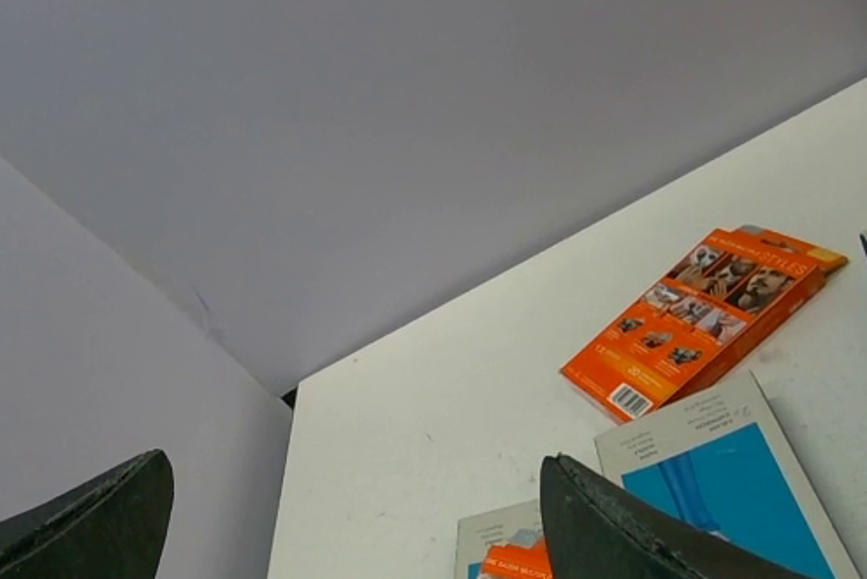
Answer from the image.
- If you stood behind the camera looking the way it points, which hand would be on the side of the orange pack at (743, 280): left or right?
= right
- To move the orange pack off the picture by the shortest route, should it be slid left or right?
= right
